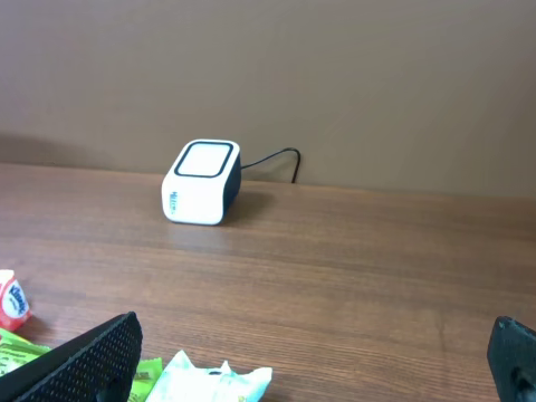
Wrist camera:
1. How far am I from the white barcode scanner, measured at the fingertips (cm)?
Approximately 43.0 cm.
